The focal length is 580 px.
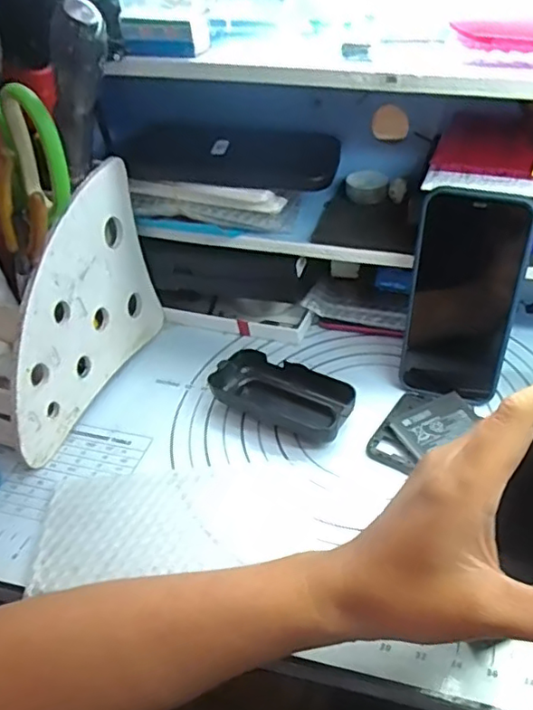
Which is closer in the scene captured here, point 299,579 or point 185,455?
point 299,579

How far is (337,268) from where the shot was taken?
0.54 m

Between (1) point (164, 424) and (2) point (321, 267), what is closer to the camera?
(1) point (164, 424)

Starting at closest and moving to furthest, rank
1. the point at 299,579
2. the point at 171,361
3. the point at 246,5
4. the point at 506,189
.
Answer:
the point at 299,579 < the point at 506,189 < the point at 246,5 < the point at 171,361

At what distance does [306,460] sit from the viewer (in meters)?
0.41

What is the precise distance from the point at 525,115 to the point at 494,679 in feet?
1.27

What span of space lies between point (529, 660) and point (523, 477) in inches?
4.62

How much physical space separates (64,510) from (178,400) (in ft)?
0.41

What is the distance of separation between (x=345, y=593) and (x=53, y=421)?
27.0 cm

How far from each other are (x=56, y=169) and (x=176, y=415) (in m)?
0.18

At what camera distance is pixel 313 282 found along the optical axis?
0.54m

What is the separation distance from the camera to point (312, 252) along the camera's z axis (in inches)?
18.29

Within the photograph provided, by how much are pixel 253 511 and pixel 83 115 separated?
0.848 ft

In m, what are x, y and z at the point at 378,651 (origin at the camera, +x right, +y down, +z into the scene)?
(0.062, 0.165, 0.298)

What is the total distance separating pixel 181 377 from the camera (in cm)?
49.2

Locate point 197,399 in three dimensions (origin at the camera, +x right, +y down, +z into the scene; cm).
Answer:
(-5.3, 3.8, 47.5)

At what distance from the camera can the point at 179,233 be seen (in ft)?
1.63

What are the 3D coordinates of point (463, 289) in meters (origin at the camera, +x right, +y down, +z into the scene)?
(0.202, -0.064, 0.595)

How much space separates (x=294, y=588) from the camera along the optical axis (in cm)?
26.1

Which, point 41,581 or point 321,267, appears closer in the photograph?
point 41,581

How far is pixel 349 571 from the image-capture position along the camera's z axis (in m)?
0.25

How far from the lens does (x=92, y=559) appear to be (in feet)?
1.17

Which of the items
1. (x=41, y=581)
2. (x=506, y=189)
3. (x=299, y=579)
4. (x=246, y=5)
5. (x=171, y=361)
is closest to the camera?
(x=299, y=579)
